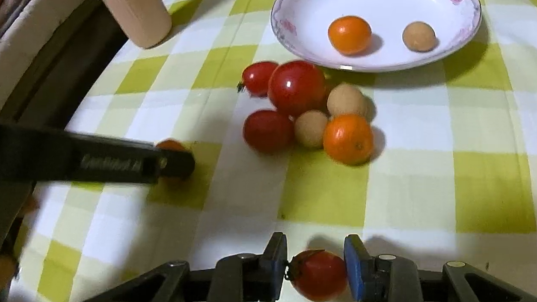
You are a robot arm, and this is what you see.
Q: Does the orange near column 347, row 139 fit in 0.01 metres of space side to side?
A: No
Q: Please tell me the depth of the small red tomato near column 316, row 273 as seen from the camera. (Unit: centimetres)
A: 12.6 centimetres
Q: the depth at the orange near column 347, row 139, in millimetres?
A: 188 millimetres
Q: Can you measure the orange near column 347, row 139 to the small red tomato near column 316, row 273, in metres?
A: 0.088 metres
